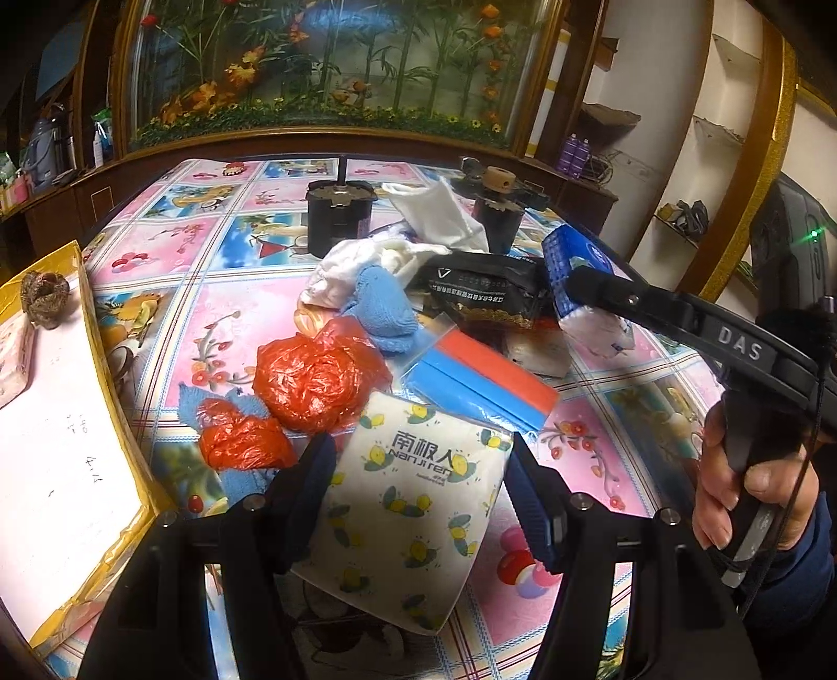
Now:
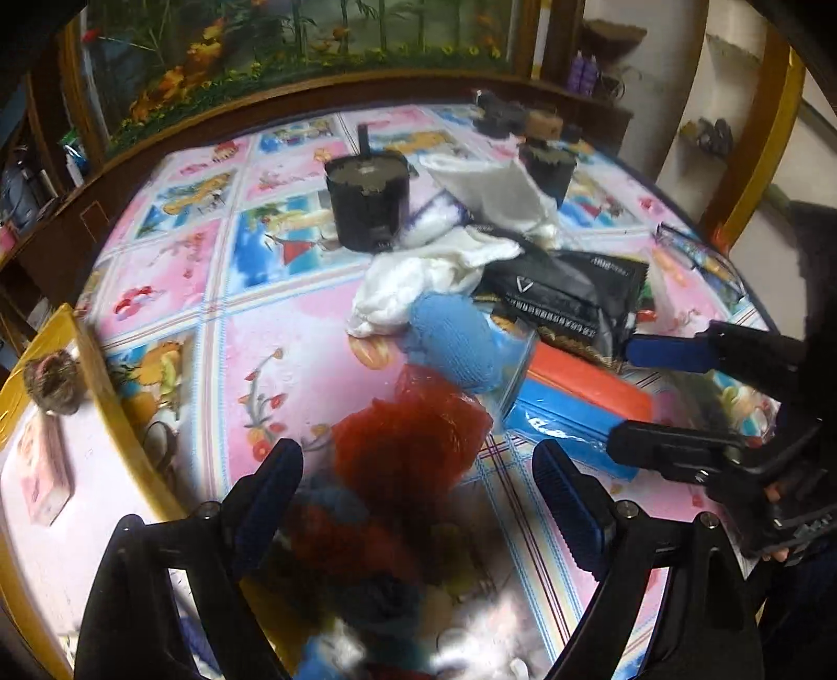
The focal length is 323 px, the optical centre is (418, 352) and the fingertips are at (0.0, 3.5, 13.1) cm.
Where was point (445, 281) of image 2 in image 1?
[389, 268]
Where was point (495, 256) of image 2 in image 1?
[429, 249]
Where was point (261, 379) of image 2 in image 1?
[217, 329]
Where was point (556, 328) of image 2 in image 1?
[469, 302]
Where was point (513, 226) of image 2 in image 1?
[444, 241]
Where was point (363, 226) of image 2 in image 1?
[327, 235]
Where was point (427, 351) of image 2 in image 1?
[353, 307]
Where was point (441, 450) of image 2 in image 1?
[339, 377]
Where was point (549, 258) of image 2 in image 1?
[467, 255]
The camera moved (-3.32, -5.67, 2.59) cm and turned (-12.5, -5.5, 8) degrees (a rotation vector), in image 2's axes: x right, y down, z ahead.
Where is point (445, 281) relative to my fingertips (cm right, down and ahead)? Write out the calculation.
Match in image 1: (389, 268)
Lens distortion: small
With the camera's turn undone = (389, 268) rotated by (12.5, 5.5, -8) degrees = (401, 191)
Parallax in y = 191 − 281 = -90 px
Pixels from centre = 191 − 352 = -161 px
Depth = (focal length × move down − pixels from centre × move ahead) / parallax = (323 × (-5.67) − (-161) × 2.59) / (-90) = (-1831.41 − (-416.99)) / (-90) = -1414.42 / (-90) = 15.7 cm
Right of the camera = (x − centre x) × depth / focal length = (445 − 418) × 15.7 / 323 = 1.3 cm
Down from the camera = (y − centre y) × depth / focal length = (281 − 352) × 15.7 / 323 = -3.5 cm
Offset = (right, down, depth) − fingertips = (1.3, -3.5, 15.7) − (0.0, 3.5, 13.1) = (1.3, -7.0, 2.6) cm
Between the fingers? no
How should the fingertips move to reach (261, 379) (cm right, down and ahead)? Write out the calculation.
Match in image 1: (217, 329)
Lens distortion: noticeable, but triangulation still works here
With the camera's turn undone = (217, 329) rotated by (12.5, 5.5, -8) degrees = (247, 285)
Parallax in y = 285 − 379 = -94 px
Pixels from centre = 285 − 352 = -67 px
Depth = (focal length × move down − pixels from centre × move ahead) / parallax = (323 × (-5.67) − (-67) × 2.59) / (-94) = (-1831.41 − (-173.53)) / (-94) = -1657.88 / (-94) = 17.6 cm
Right of the camera ≈ -9.3 cm
Down from the camera ≈ 1.6 cm
Offset = (right, down, depth) − fingertips = (-9.3, 1.6, 17.6) − (0.0, 3.5, 13.1) = (-9.3, -1.9, 4.5) cm
Between the fingers? no
